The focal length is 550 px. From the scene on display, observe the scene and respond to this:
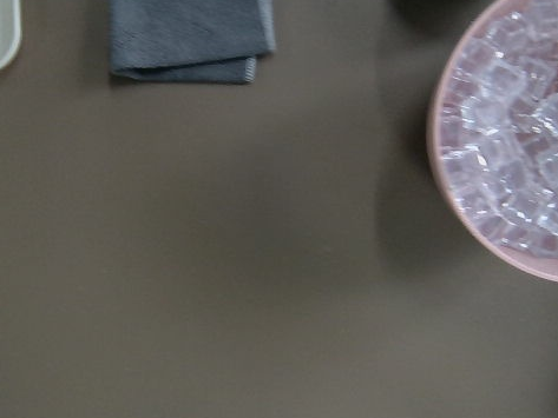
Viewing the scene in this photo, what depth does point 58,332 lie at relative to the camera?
0.438 m

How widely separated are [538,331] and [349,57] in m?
0.271

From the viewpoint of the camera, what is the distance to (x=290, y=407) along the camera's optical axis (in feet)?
1.480

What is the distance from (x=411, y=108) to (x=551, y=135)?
0.103 metres

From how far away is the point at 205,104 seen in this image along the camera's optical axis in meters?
0.430

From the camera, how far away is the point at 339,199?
44.1 centimetres

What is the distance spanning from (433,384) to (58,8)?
0.427m

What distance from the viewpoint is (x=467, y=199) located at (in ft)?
1.201

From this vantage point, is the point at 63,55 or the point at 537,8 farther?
the point at 63,55

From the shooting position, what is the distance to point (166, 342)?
442mm

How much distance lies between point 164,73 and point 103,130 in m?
0.067

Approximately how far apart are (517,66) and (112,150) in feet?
1.006

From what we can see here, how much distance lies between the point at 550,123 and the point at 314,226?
0.612 ft

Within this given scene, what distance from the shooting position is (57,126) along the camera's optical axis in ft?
1.398

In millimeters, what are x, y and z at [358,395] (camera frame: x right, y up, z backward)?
(64, -152, -453)

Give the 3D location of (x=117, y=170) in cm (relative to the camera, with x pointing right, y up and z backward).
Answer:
(-12.9, 3.1, -43.1)

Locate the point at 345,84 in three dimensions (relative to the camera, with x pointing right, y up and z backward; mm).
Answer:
(53, 100, -435)

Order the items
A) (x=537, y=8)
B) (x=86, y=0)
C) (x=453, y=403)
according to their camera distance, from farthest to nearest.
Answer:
(x=453, y=403)
(x=86, y=0)
(x=537, y=8)

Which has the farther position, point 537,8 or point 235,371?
point 235,371

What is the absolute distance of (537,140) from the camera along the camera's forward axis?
1.275ft

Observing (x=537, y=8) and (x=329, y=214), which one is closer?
(x=537, y=8)

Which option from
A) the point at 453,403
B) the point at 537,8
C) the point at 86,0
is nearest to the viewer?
the point at 537,8

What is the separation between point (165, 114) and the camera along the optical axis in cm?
43.0
